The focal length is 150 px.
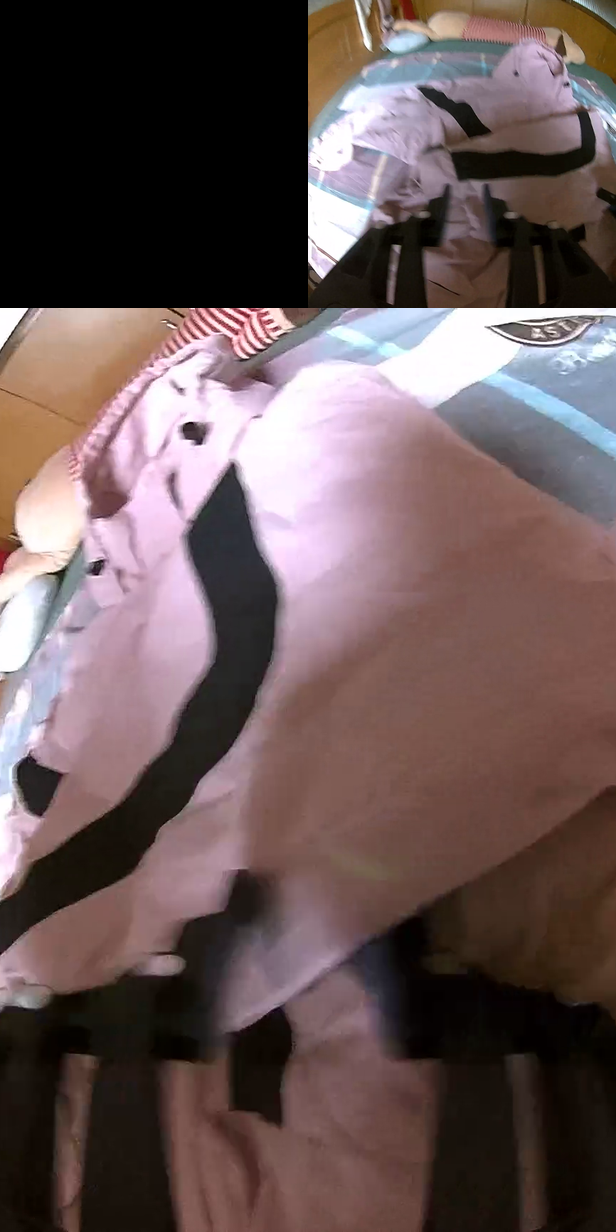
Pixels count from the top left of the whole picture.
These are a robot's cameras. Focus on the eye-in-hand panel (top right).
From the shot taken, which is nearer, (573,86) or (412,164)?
(412,164)

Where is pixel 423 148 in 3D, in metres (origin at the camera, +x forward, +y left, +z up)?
(0.250, 0.066, 0.010)

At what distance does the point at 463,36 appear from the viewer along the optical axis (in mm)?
690

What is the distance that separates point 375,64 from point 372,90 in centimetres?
30.8

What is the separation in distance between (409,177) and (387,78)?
18.72 inches

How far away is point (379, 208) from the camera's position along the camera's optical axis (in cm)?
16.6

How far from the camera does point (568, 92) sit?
330 millimetres

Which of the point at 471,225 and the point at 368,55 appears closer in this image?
the point at 471,225

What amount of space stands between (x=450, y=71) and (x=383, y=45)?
584 mm

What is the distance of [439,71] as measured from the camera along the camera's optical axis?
0.476 metres

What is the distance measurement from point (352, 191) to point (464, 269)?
270mm

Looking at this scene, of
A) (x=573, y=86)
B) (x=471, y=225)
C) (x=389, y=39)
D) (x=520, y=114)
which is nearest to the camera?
(x=471, y=225)

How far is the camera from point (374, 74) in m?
0.504

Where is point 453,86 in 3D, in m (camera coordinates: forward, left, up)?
(0.367, 0.023, 0.185)

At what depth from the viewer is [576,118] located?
26.9 centimetres

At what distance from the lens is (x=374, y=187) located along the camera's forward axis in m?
0.255

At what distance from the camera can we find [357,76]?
0.521 metres
